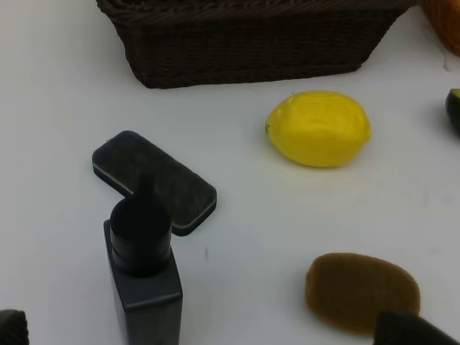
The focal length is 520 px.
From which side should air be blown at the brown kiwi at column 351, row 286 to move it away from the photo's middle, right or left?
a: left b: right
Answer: a
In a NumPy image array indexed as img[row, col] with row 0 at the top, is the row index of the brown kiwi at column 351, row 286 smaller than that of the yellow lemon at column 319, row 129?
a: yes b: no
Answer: b
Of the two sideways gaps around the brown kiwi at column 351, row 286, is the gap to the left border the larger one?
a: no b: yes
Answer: b
